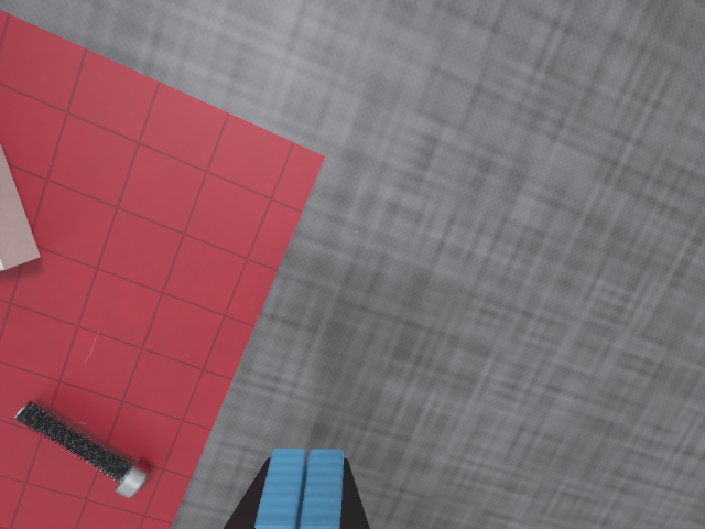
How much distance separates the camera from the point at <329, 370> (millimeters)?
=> 212 mm
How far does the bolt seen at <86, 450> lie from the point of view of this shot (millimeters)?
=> 198 mm
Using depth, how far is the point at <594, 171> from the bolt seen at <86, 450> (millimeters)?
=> 260 mm
